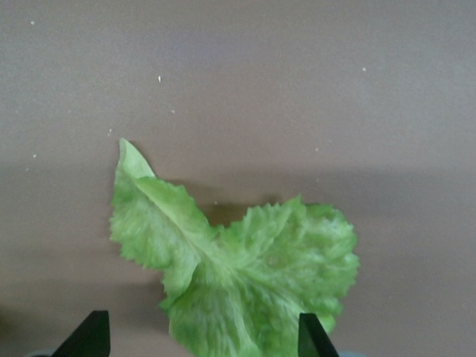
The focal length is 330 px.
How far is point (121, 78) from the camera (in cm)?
17.4
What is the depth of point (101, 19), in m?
0.167
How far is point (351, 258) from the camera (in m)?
0.194
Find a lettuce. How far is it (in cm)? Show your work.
Location: (239, 282)
Edge pixels: (111, 237), (341, 309)
Size in the image = √((341 - 111)² + (309 - 237)²) = 241 px
Physical size ≈ 14.9 cm
Depth = focal length · physical size / size in the image = 330 · 14.9 / 241 = 20.4 cm
